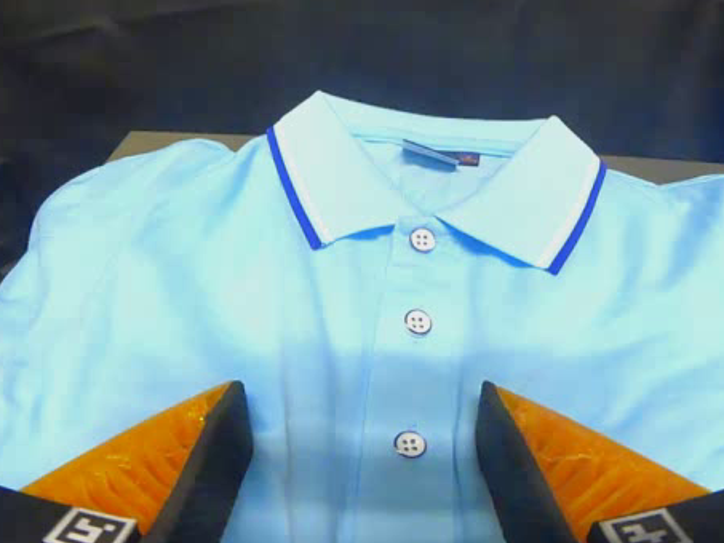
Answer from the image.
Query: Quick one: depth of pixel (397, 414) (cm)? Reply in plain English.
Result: The depth at pixel (397, 414) is 16.2 cm.
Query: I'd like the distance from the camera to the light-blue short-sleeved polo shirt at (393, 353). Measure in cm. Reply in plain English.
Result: The light-blue short-sleeved polo shirt at (393, 353) is at a depth of 17.6 cm.
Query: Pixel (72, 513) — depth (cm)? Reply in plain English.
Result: The depth at pixel (72, 513) is 7.5 cm.
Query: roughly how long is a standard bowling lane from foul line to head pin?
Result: It's 60 feet, or about 18.3 m.
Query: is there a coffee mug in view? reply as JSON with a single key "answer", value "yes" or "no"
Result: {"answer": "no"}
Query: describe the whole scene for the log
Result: A light blue polo shirt is spread out face up, with its collar toward the top of the image and its buttons running down the middle. Two gripper fingers with orange inner pads and black-and-white markers reach in from the lower corners. The background behind the shirt is dark.
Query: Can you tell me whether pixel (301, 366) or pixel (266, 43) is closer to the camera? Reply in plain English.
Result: Of pixel (301, 366) and pixel (266, 43), nearest the camera position is pixel (301, 366).
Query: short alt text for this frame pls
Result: Polo shirt laid out beneath two gripper fingers
